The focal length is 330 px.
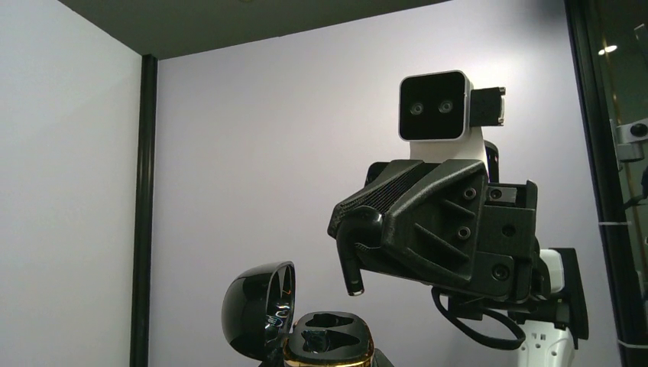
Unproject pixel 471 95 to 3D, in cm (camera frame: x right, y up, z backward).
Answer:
(8.7, 5.4, -19.8)

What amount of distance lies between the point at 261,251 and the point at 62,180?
1.396ft

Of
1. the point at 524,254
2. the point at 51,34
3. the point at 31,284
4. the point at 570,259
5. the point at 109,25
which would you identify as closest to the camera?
the point at 524,254

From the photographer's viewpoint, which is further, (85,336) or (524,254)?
(85,336)

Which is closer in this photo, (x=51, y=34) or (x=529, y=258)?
(x=529, y=258)

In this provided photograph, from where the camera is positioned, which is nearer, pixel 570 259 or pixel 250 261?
pixel 570 259

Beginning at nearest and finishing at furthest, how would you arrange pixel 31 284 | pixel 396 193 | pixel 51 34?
pixel 396 193 → pixel 31 284 → pixel 51 34

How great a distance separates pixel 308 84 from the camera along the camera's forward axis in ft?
2.585

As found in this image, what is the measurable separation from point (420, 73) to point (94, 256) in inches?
31.96

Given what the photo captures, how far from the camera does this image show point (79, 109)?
70.9cm

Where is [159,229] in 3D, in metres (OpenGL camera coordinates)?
(-0.422, -0.110, -0.835)

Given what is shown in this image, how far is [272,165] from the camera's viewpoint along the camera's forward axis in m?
0.782

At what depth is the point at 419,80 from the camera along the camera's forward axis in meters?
0.208

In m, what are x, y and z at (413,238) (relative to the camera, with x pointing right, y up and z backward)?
(0.035, -0.021, -0.136)

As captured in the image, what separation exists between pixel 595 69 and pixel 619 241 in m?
0.315

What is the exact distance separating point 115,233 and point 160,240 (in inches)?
3.95

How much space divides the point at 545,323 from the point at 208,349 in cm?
67.6

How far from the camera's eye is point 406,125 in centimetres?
21.2

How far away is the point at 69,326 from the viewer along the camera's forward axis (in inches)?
25.49

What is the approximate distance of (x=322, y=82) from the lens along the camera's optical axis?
77.9 centimetres

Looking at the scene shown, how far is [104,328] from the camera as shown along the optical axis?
0.722m

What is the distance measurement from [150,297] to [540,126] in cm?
95.5

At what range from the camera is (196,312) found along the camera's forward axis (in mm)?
778
